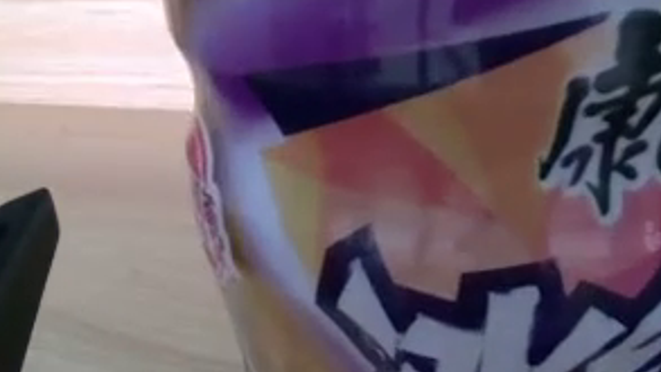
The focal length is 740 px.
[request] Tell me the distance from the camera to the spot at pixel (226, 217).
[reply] Close to 6.4 centimeters.
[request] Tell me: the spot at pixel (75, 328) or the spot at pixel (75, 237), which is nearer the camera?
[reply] The spot at pixel (75, 328) is closer.
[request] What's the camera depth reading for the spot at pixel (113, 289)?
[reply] About 30.2 centimeters.
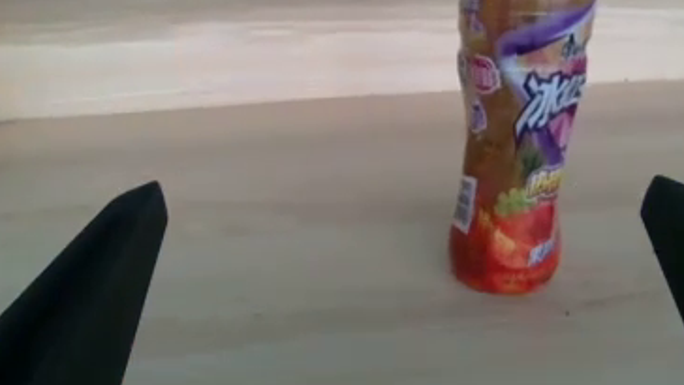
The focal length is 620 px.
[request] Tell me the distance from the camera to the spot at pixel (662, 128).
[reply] Close to 57.0 centimeters.
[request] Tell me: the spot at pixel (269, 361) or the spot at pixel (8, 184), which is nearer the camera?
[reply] The spot at pixel (269, 361) is closer.
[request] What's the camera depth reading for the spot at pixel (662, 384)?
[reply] About 29.0 centimeters.
